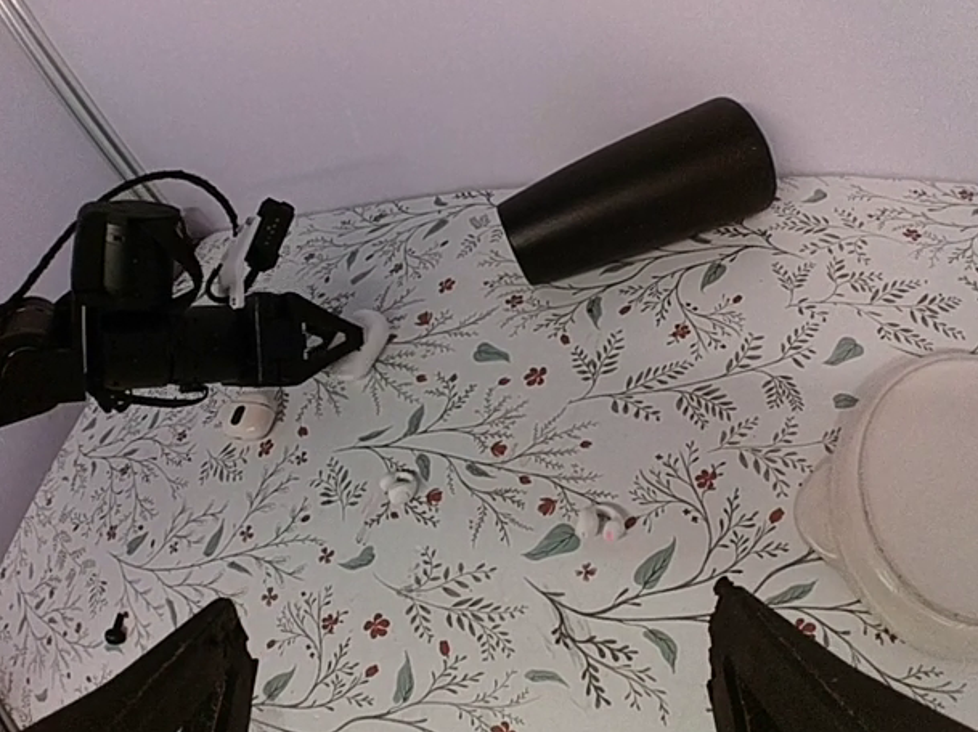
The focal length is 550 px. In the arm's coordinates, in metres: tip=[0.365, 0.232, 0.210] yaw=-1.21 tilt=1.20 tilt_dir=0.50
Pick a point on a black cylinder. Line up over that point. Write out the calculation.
Black cylinder: at (691, 174)
Where the gripper would land: (615, 702)
Error right in the picture ≈ 0.123 m
Error up in the picture ≈ 0.309 m
Picture right, in the arm's axes = (cos(yaw), sin(yaw)) = (cos(-1.21), sin(-1.21)) = (0.353, -0.936)
Picture up, in the arm's axes = (-sin(yaw), cos(yaw)) = (0.936, 0.353)
Move = error right * picture right + error up * picture up = 0.123 * (0.353, -0.936) + 0.309 * (0.936, 0.353) = (0.333, -0.006) m
Target = tip + move = (0.365, 0.232) + (0.333, -0.006) = (0.698, 0.226) m
Length of the move = sqrt(0.333^2 + (-0.006)^2) = 0.333 m
Lined up before moving (within 0.02 m)? 0.333 >= 0.02, so no
